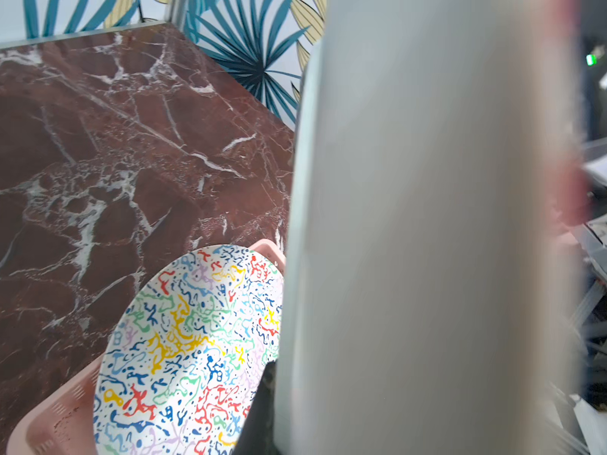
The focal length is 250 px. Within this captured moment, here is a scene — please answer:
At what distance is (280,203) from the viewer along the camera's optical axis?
0.556 meters

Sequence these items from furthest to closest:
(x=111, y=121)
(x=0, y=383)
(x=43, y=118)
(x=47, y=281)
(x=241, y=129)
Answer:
(x=241, y=129), (x=111, y=121), (x=43, y=118), (x=47, y=281), (x=0, y=383)

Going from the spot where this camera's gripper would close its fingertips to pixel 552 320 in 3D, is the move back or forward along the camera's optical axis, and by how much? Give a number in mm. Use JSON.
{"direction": "back", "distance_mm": 26}

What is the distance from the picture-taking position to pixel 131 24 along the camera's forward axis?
0.578m

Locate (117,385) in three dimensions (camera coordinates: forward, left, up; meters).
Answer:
(0.212, 0.162, -0.128)

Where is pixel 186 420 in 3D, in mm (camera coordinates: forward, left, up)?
(256, 121, -186)

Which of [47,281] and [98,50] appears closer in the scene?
[47,281]

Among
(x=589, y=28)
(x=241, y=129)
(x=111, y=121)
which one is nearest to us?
(x=589, y=28)

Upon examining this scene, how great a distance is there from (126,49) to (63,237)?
0.423 metres

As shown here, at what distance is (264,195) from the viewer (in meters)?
0.539

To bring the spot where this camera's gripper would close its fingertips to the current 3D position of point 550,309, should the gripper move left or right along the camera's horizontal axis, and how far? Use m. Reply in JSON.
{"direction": "right", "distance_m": 0.068}

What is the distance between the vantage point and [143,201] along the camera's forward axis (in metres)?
0.381

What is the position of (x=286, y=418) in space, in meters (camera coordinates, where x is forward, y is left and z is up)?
(0.066, 0.005, -0.046)

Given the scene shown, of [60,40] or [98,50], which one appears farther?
[98,50]

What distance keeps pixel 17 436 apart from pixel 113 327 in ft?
0.425

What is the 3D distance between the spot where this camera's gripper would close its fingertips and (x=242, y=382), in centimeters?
26.3

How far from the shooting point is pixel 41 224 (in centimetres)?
29.3

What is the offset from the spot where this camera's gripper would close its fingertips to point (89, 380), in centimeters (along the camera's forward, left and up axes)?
(11.3, 17.9, -7.3)

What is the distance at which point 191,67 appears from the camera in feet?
1.990

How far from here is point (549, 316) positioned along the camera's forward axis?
6.8 centimetres

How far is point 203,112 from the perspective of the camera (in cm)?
55.4

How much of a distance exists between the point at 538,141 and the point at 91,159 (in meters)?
0.485

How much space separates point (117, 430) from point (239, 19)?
2.615 ft

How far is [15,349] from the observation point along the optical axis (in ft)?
0.774

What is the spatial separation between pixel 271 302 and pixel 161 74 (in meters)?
0.519

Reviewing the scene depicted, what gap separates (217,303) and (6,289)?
21.8 centimetres

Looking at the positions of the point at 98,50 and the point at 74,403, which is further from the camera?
the point at 98,50
